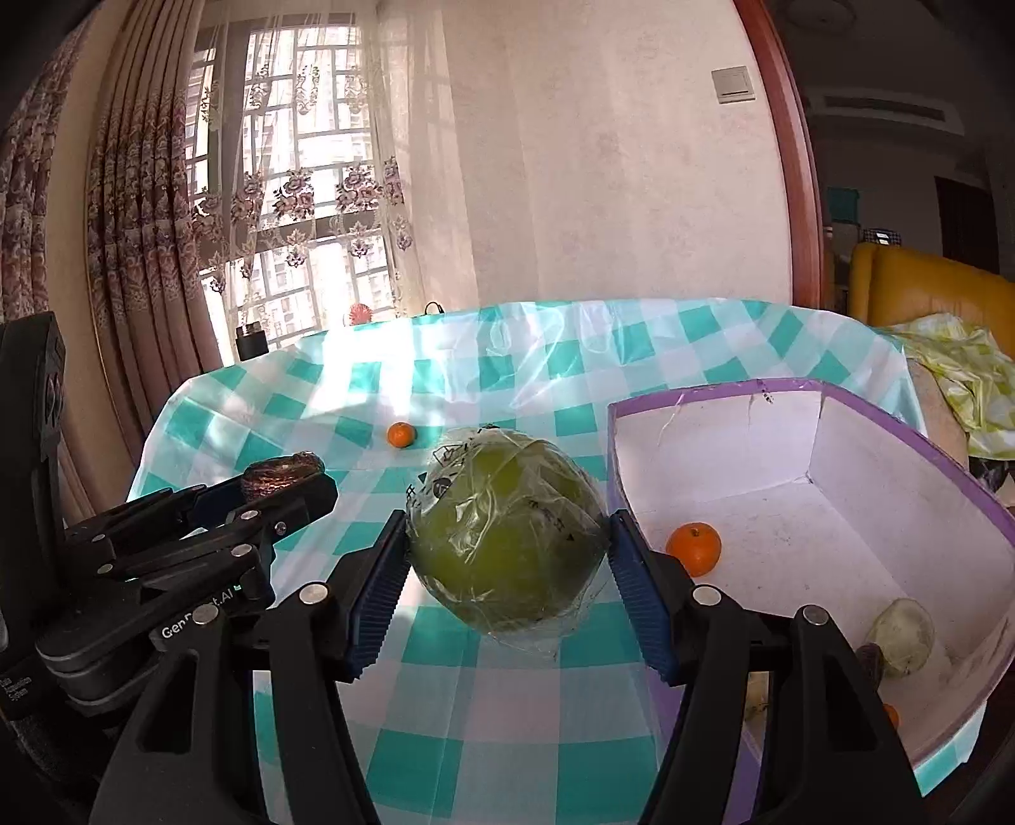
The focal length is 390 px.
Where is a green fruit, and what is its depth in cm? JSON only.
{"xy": [509, 545], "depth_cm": 9.3}
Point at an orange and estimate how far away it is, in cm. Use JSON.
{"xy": [696, 545], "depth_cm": 25.7}
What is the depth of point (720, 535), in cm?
29.9
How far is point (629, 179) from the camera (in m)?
0.797
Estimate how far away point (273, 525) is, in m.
0.118
